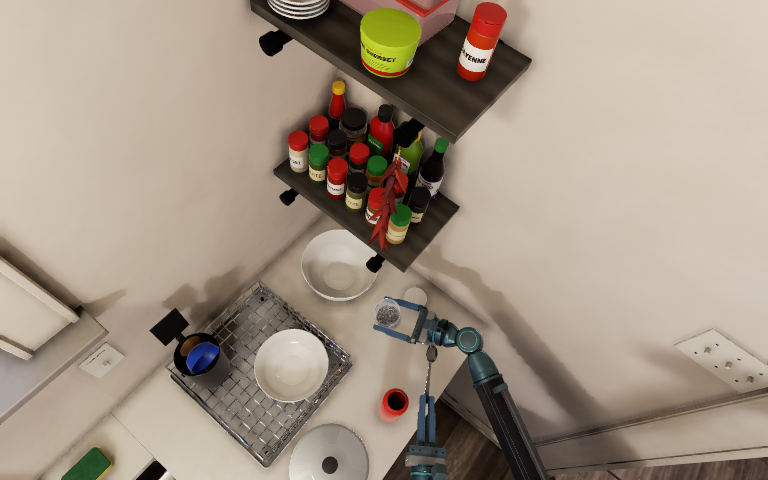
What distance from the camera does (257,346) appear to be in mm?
1343

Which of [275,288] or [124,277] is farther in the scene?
[275,288]

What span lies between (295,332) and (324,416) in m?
0.248

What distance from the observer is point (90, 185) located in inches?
28.13

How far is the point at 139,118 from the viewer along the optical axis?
2.338 ft

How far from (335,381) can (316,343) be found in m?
0.130

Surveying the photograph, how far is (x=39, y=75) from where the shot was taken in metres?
0.554

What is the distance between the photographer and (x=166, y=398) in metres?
1.246

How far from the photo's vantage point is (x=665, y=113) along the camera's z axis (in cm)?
68.6

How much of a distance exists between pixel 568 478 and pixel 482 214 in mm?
1681

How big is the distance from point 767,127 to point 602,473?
81.35 inches

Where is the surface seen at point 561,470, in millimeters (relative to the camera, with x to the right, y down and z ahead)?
(726, 942, 1853)

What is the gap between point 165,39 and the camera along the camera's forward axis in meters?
0.665

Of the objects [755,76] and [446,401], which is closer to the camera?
[755,76]

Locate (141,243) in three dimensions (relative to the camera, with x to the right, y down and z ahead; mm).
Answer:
(-481, 7, 900)

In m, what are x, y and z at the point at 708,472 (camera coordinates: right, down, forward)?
(1.594, 1.142, 2.226)

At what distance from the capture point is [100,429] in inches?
46.86

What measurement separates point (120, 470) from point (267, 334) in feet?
1.599

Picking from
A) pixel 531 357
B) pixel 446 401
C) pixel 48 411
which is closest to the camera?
pixel 48 411

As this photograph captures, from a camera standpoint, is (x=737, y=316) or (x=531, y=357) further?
(x=531, y=357)

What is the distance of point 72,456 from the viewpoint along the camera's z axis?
1.153 m

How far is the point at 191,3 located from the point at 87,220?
38.8 centimetres

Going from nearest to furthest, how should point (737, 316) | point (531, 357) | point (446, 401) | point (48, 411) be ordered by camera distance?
1. point (737, 316)
2. point (48, 411)
3. point (531, 357)
4. point (446, 401)
